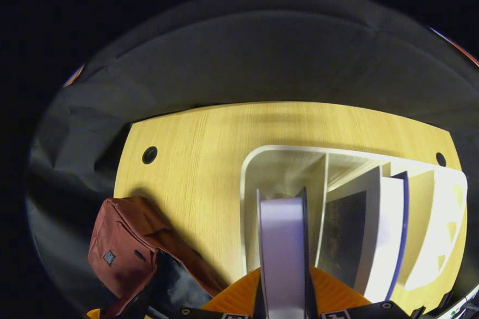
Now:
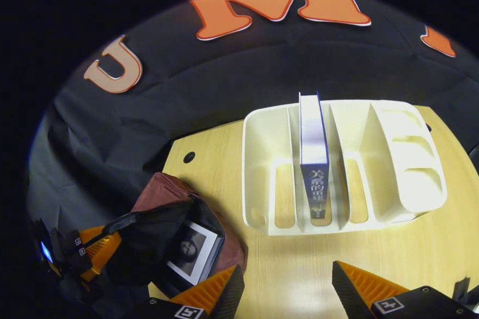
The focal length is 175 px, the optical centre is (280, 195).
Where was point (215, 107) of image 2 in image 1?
[188, 90]
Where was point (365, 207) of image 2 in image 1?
hidden
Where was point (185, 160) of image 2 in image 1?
[144, 158]
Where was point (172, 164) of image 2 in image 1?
[129, 162]
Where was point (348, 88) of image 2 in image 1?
[388, 100]
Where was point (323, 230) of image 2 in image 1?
hidden
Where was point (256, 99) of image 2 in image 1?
[256, 85]
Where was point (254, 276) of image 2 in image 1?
hidden
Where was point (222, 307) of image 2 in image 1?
on the gripper
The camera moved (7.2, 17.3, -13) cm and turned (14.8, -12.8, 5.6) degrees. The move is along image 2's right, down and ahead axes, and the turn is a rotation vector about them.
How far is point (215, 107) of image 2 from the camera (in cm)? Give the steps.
Match in image 1: (188, 90)
Lens distortion: too large to triangulate
Estimated depth ≈ 46.8 cm
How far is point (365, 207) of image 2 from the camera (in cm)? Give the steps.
Match in image 1: hidden, so can't triangulate
Estimated depth ≈ 35.6 cm
